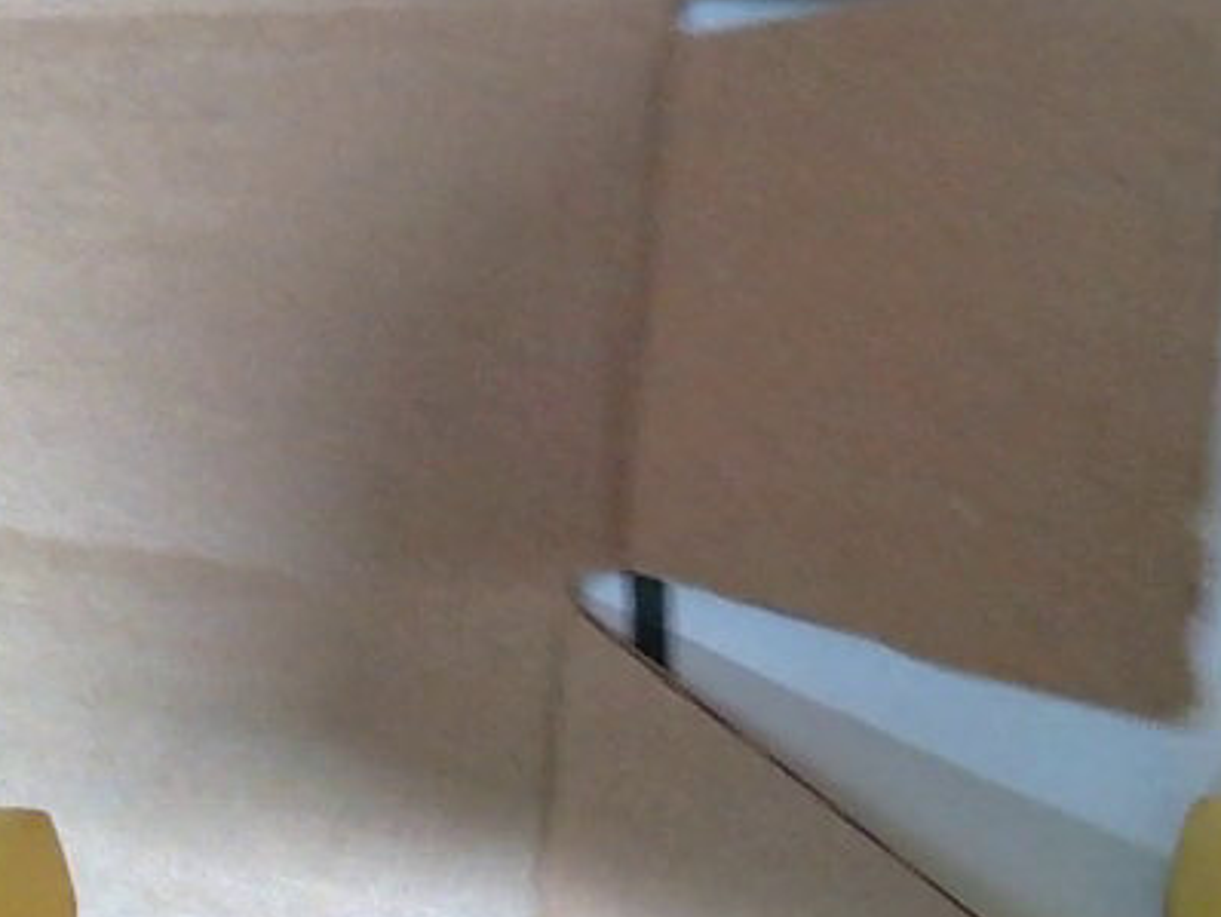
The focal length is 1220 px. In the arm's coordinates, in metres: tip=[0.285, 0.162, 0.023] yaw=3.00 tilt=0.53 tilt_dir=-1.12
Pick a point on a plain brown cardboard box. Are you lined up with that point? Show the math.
Plain brown cardboard box: at (188, 219)
Going straight down, the gripper lands at: (665, 815)
Error right in the picture ≈ -0.047 m
Error up in the picture ≈ 0.054 m
Picture right, in the arm's axes = (cos(yaw), sin(yaw)) = (cos(3.00), sin(3.00)) = (-0.990, 0.141)
Picture up, in the arm's axes = (-sin(yaw), cos(yaw)) = (-0.141, -0.990)
Move = error right · picture right + error up · picture up = -0.047 · (-0.990, 0.141) + 0.054 · (-0.141, -0.990) = (0.039, -0.060) m
New position = tip + move = (0.285, 0.162) + (0.039, -0.060) = (0.324, 0.102) m
Length of the move = √(0.039² + (-0.060)²) = 0.072 m
Lined up (within 0.02 m)? 0.072 ≥ 0.02, so no
